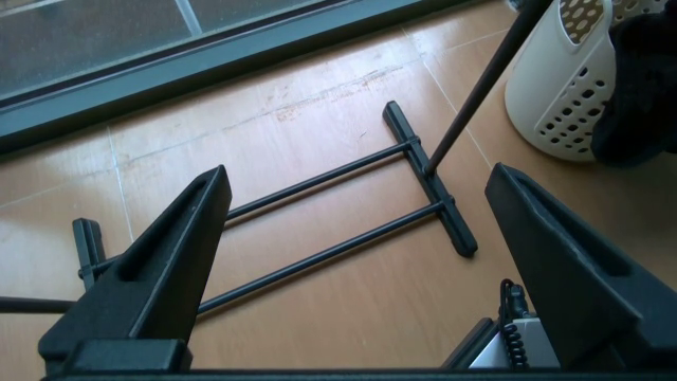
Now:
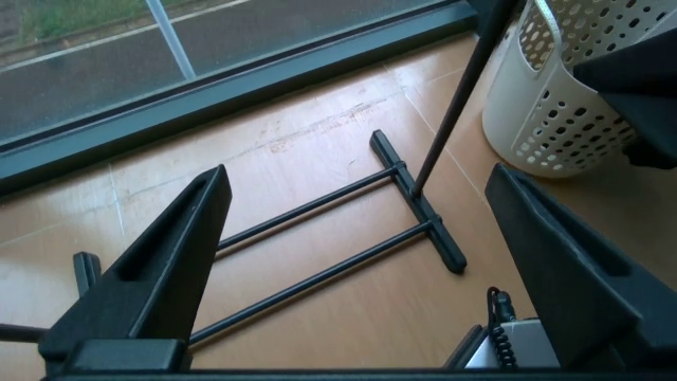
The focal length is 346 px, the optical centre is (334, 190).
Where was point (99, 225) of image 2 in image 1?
[99, 191]
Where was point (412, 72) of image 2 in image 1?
[431, 37]
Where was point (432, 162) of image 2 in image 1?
[450, 141]
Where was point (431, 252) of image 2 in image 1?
[440, 234]
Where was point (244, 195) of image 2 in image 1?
[249, 165]
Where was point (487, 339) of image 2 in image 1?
[497, 335]
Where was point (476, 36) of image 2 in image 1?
[509, 2]
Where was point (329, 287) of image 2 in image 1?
[334, 265]
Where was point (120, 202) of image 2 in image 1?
[119, 167]
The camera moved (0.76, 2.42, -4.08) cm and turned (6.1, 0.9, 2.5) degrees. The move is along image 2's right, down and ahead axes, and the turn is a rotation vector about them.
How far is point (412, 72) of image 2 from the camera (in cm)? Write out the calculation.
In image 1: (431, 37)
Lens distortion: small
With the camera's turn undone = (431, 37) rotated by (-6.1, -0.9, -2.5) degrees = (416, 76)
Parallax in x = 416 - 412 = 4 px, too small to triangulate
Depth: about 104.4 cm
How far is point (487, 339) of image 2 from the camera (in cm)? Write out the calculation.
In image 1: (497, 335)
Lens distortion: small
With the camera's turn undone = (497, 335) rotated by (-6.1, -0.9, -2.5) degrees = (506, 372)
Parallax in y = 372 - 339 = 33 px
Pixels from centre = 372 - 190 = 182 px
Depth = (focal length * move down - pixels from centre * move ahead) / parallax = (346 * 2.42 - 182 * (-4.08)) / 33 = (837.32 - (-742.56)) / 33 = 1579.88 / 33 = 47.9 cm
